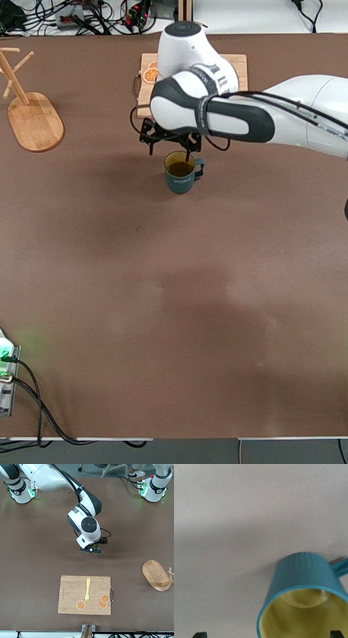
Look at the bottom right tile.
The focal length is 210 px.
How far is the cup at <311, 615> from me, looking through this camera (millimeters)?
Roughly 239 millimeters.
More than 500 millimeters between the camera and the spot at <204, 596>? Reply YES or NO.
NO
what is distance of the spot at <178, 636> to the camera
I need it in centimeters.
It's roughly 31.6 centimeters from the lens.
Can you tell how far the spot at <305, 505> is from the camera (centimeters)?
It's 23.1 centimeters away.
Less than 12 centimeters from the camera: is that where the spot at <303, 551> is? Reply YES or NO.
NO
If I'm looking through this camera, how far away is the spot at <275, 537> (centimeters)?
About 24.8 centimeters from the camera.
